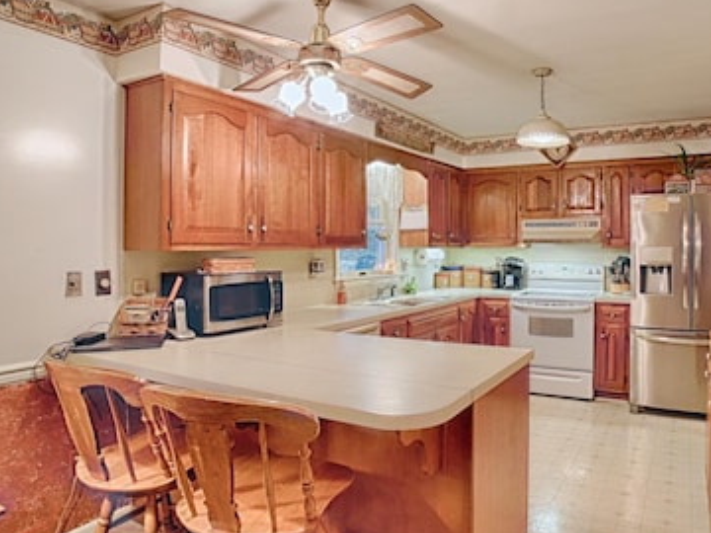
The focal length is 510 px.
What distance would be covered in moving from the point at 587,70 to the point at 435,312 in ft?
6.89

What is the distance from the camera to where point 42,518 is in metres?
2.51

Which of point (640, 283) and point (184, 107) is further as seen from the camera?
point (640, 283)

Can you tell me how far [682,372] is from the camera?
3.56 meters

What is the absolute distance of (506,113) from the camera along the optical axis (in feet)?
13.3

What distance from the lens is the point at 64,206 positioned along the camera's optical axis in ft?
8.42

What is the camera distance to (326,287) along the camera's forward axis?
3951mm

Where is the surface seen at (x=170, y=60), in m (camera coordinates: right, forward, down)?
(-0.81, 2.54, -0.95)

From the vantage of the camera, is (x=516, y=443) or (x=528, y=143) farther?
(x=528, y=143)

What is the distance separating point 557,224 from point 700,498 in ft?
8.96

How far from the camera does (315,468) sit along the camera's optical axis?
1.68 metres

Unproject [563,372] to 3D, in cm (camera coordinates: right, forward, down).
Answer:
(184, 421, 93)

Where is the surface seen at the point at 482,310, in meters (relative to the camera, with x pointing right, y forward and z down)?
(1.22, 4.64, 0.42)

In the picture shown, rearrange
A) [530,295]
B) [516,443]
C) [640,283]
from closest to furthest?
[516,443] < [640,283] < [530,295]

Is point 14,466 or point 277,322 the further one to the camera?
point 277,322

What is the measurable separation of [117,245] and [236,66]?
109 cm

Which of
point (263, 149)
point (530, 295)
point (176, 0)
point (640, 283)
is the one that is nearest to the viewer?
point (176, 0)

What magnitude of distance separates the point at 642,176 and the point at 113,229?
158 inches

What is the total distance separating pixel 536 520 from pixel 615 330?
88.1 inches

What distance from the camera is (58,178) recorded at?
2.55 metres

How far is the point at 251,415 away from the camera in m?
1.31

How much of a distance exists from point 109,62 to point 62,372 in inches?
63.9

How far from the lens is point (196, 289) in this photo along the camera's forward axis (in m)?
2.77
